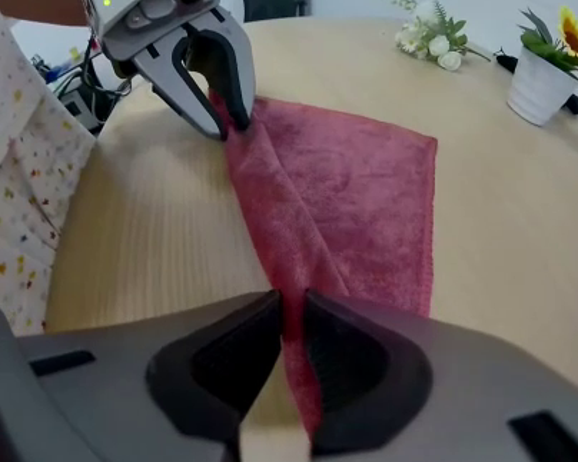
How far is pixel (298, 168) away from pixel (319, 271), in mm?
The actual distance between pixel (298, 168) and pixel (319, 271) is close to 82mm.

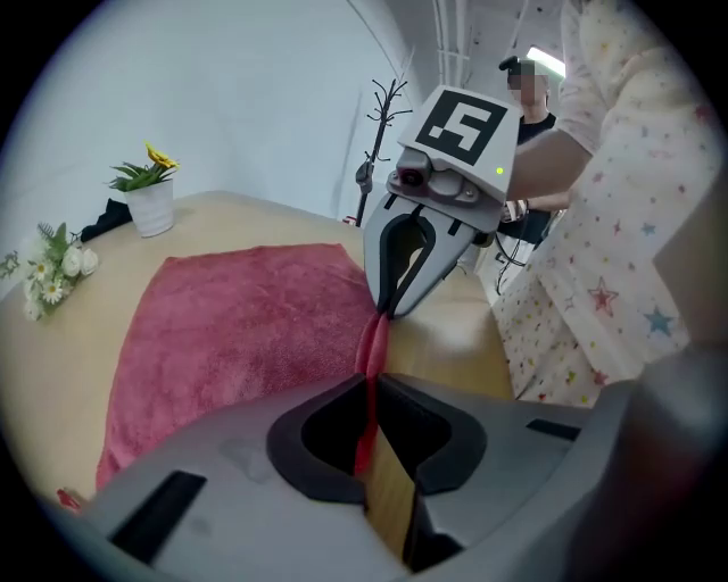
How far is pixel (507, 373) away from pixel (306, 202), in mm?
The actual distance between pixel (507, 373) and pixel (306, 202) is close to 1348mm.

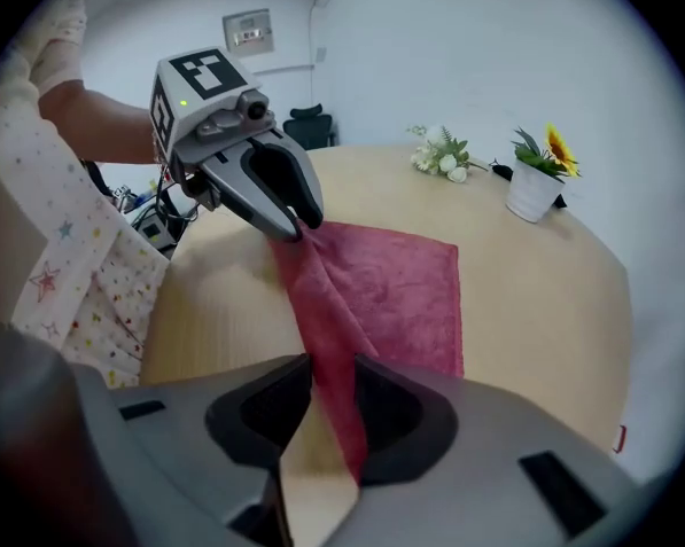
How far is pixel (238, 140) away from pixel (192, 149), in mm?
The actual distance between pixel (238, 140) and pixel (192, 149) is close to 41mm.

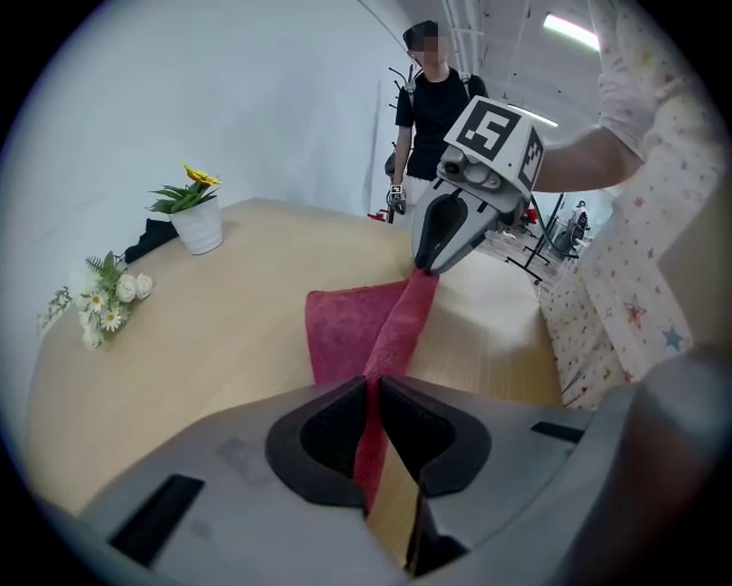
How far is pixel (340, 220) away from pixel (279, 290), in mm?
The actual distance between pixel (340, 220) and pixel (279, 290) is close to 283mm.

